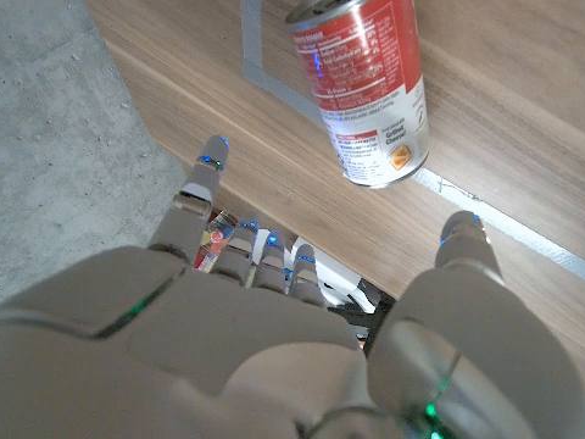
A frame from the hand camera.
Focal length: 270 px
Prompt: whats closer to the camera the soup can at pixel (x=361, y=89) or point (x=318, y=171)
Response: The soup can at pixel (x=361, y=89) is closest.

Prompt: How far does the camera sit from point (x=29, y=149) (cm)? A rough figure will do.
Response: I'd estimate 37 centimeters.

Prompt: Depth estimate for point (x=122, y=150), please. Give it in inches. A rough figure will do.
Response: Looks like 19 inches.

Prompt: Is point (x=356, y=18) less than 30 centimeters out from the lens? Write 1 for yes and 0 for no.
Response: 1

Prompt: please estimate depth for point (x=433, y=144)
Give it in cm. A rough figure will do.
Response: Close to 21 centimeters.

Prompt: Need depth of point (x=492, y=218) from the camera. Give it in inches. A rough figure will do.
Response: I'd say 9 inches.

